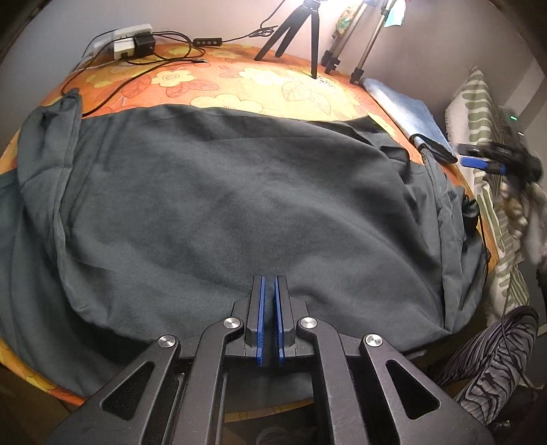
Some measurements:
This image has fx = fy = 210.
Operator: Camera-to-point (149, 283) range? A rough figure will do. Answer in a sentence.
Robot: It's roughly 10 cm from the lens.
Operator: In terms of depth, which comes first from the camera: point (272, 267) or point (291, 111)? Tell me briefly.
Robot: Point (272, 267), by the look of it.
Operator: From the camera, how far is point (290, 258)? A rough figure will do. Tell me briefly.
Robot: Somewhere near 12 cm.
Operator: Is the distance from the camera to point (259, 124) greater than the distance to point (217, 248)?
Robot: Yep.
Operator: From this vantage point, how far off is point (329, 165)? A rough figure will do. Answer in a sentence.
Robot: It's roughly 17 cm from the lens.
